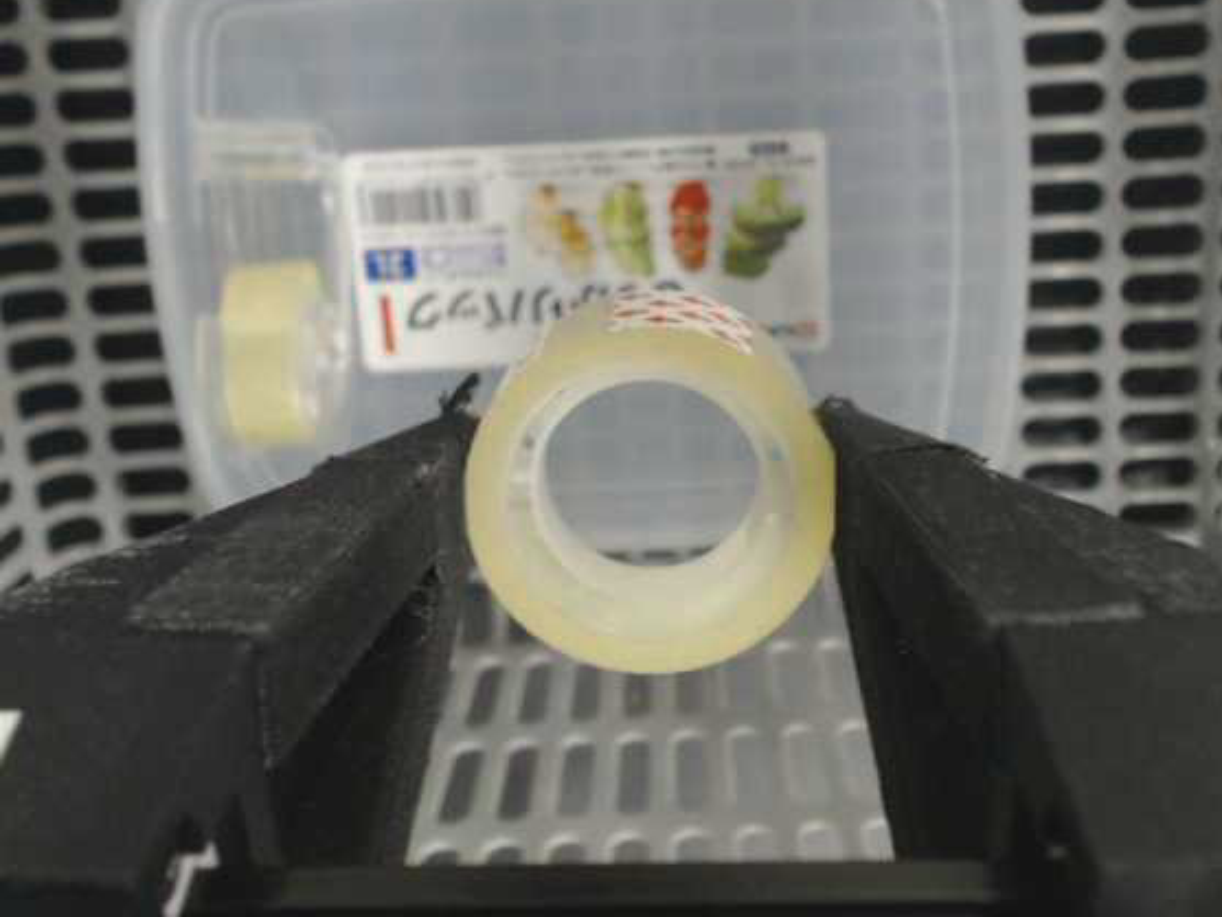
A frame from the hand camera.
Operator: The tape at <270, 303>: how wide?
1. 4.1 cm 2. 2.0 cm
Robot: 2
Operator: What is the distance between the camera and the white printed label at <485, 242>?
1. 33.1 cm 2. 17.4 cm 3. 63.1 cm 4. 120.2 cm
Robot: 1
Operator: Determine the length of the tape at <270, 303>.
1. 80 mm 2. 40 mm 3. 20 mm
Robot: 2
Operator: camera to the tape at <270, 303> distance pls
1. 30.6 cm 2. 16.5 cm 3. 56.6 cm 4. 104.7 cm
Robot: 1
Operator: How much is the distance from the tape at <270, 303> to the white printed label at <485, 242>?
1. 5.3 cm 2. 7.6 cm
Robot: 1
